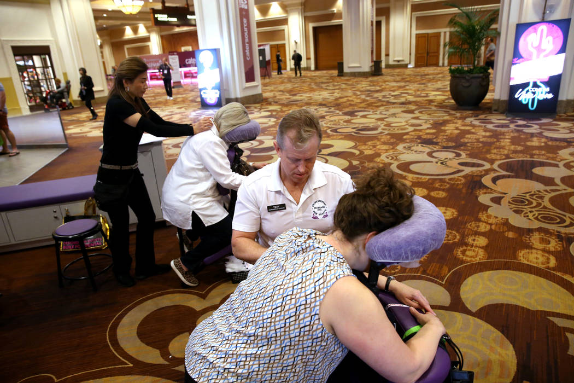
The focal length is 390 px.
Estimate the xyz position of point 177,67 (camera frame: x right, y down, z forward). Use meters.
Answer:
(-5.42, -6.15, 19.12)

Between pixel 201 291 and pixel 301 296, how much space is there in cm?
177

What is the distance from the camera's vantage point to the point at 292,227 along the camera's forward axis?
71.3 inches

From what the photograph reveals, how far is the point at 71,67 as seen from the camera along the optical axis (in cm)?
1317

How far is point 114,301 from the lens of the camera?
253cm

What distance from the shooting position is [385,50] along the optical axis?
23578 mm

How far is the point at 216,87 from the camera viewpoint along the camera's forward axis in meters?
9.73

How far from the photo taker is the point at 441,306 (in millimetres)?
2191

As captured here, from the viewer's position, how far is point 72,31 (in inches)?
499

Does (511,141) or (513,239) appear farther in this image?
(511,141)

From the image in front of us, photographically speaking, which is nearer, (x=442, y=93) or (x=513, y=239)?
(x=513, y=239)

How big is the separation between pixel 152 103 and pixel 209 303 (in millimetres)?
11336

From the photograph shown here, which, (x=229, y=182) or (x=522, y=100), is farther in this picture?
(x=522, y=100)

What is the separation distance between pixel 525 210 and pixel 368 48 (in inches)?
572

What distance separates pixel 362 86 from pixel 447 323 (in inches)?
473

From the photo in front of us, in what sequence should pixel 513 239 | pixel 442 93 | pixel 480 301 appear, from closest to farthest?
1. pixel 480 301
2. pixel 513 239
3. pixel 442 93

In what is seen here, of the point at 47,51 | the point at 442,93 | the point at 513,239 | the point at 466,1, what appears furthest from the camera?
the point at 466,1

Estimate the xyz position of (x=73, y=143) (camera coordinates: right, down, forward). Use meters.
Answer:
(-4.21, -0.95, 7.60)

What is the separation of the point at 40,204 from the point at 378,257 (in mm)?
3218

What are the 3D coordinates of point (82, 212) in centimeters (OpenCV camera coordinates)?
(-181, 19, 340)

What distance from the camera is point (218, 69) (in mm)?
9438

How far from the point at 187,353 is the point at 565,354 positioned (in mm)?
1732

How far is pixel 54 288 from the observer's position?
2.73m
